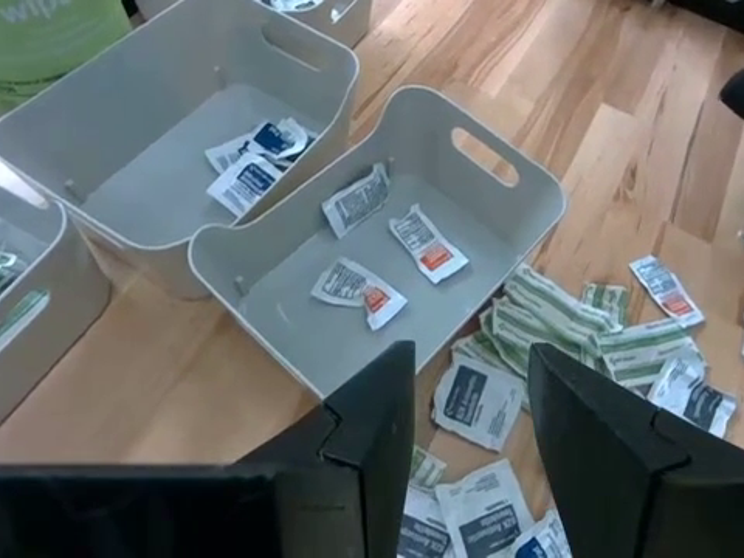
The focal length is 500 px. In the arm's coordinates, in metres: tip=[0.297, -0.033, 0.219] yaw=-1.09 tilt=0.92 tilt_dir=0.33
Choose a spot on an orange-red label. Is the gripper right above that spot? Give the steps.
Orange-red label: at (437, 254)
Going straight down, the gripper lands at: (372, 508)
Error right in the picture ~ 0.036 m
Error up in the picture ~ 0.167 m
Picture right, in the arm's axes = (cos(yaw), sin(yaw)) = (cos(-1.09), sin(-1.09)) = (0.462, -0.887)
Picture up, in the arm's axes = (-sin(yaw), cos(yaw)) = (0.887, 0.462)
Move = error right * picture right + error up * picture up = 0.036 * (0.462, -0.887) + 0.167 * (0.887, 0.462) = (0.165, 0.045) m
Goal = tip + move = (0.297, -0.033) + (0.165, 0.045) = (0.462, 0.012) m
Distance to move = sqrt(0.165**2 + 0.045**2) = 0.171 m
Lined up (within 0.02 m)? 0.171 >= 0.02, so no
